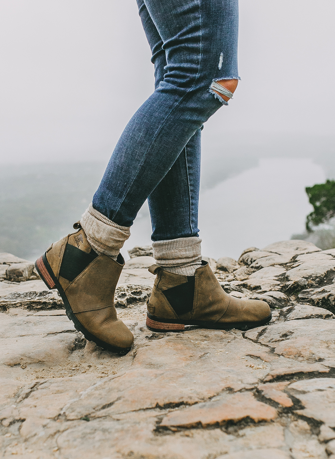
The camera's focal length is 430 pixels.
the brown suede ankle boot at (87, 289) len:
26 cm
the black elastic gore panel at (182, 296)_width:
7 cm
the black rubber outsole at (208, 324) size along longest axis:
28 cm
